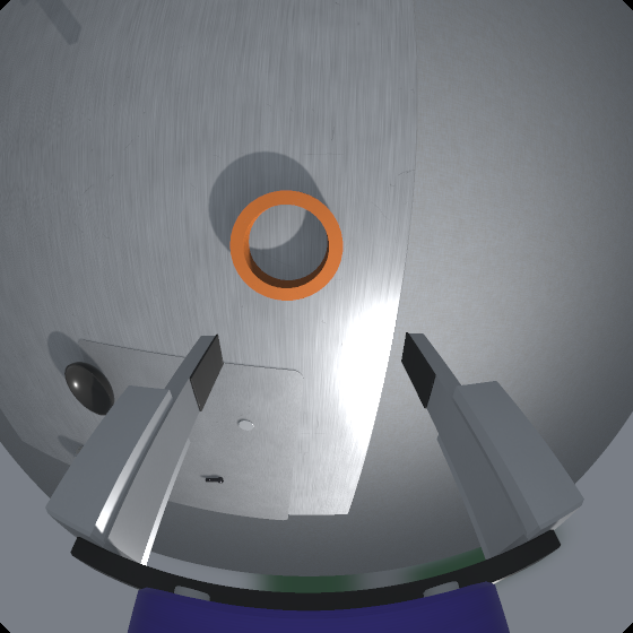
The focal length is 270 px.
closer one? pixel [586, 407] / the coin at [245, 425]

The coin at [245, 425]

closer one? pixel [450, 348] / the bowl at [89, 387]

The bowl at [89, 387]

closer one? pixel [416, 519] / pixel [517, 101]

Pixel [517, 101]

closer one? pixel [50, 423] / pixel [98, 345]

Pixel [98, 345]

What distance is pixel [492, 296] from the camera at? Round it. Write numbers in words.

Ninety-five centimetres

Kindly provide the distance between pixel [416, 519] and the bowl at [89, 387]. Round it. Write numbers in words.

Two hundred sixty-two centimetres

